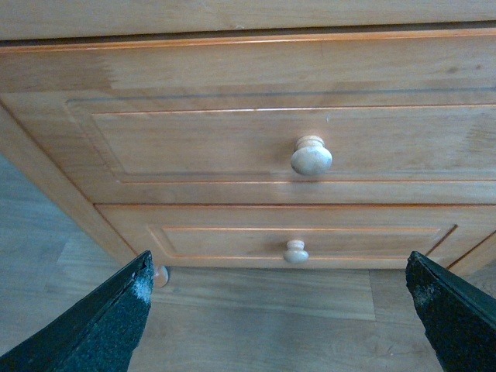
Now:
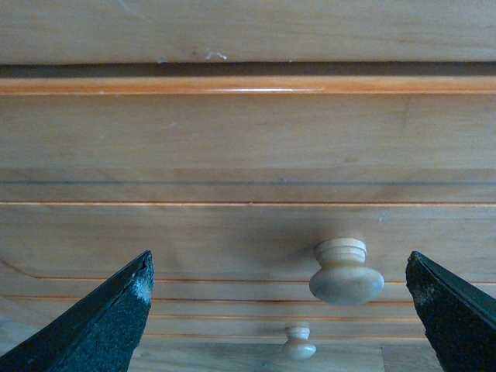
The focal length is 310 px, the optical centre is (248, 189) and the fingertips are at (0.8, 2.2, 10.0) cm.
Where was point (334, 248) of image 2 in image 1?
[305, 139]
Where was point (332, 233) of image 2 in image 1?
[304, 130]
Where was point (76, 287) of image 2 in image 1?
[145, 192]
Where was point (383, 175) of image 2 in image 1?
[322, 88]
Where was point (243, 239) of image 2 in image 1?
[253, 137]
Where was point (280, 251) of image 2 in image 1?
[276, 146]
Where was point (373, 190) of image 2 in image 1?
[319, 98]
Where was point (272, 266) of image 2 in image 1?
[271, 164]
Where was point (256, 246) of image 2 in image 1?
[260, 143]
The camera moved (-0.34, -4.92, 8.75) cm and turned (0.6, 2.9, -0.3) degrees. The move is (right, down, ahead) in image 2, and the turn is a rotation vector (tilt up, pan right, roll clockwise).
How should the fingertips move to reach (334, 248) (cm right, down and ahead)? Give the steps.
Same point in image 1: (305, 139)
Lens distortion: small
Without the rotation = (305, 139) rotated by (-0.6, -2.9, 0.3) degrees = (289, 143)
Disparity in y = 143 - 248 = -105 px
Pixels from centre = 143 - 189 = -46 px
Depth = (focal length * move down - pixels from centre * move ahead) / disparity = (310 * (-4.92) - (-46) * 8.75) / (-105) = (-1525.2 - (-402.5)) / (-105) = -1122.7 / (-105) = 10.7 cm
Right of the camera = (x - centre x) * depth / focal length = (334 - 248) * 10.7 / 310 = 3.0 cm
Down from the camera = (y - centre y) * depth / focal length = (248 - 189) * 10.7 / 310 = 2.0 cm
From the fingertips = (right, down, depth) - fingertips = (3.0, 2.0, 10.7) - (0.8, 2.2, 10.0) = (2.2, -0.2, 0.7) cm
Between the fingers? maybe
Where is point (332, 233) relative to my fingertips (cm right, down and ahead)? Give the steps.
Same point in image 1: (304, 130)
Lens distortion: small
Without the rotation = (304, 130) rotated by (-0.6, -2.9, 0.3) degrees = (288, 134)
Disparity in y = 134 - 233 = -99 px
Pixels from centre = 134 - 189 = -55 px
Depth = (focal length * move down - pixels from centre * move ahead) / disparity = (310 * (-4.92) - (-55) * 8.75) / (-99) = (-1525.2 - (-481.25)) / (-99) = -1043.95 / (-99) = 10.5 cm
Right of the camera = (x - centre x) * depth / focal length = (332 - 248) * 10.5 / 310 = 2.8 cm
Down from the camera = (y - centre y) * depth / focal length = (233 - 189) * 10.5 / 310 = 1.5 cm
From the fingertips = (right, down, depth) - fingertips = (2.8, 1.5, 10.5) - (0.8, 2.2, 10.0) = (2.0, -0.7, 0.5) cm
Between the fingers? maybe
